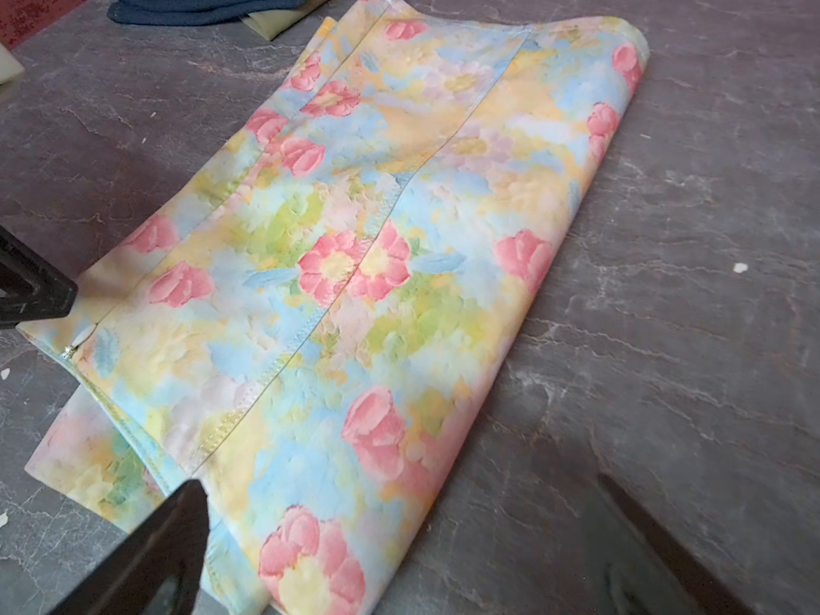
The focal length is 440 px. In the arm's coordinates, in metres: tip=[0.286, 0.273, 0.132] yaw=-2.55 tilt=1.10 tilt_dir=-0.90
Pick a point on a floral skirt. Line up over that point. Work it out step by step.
Floral skirt: pixel (366, 250)
Spot straight below the gripper: (431, 553)
Offset right in the picture: about -0.028 m
Offset up in the picture: about 0.134 m
Picture right, in the arm's axes = (cos(yaw), sin(yaw)) = (cos(-2.55), sin(-2.55)) = (-0.830, -0.558)
Picture up, in the arm's axes = (-sin(yaw), cos(yaw)) = (0.558, -0.830)
Move = offset right * picture right + offset up * picture up = -0.028 * (-0.830, -0.558) + 0.134 * (0.558, -0.830) = (0.098, -0.096) m
New position = tip + move = (0.286, 0.273) + (0.098, -0.096) = (0.384, 0.177) m
Length of the move = sqrt(0.098^2 + (-0.096)^2) = 0.137 m
Lined up before moving (within 0.02 m)? 0.137 >= 0.02, so no
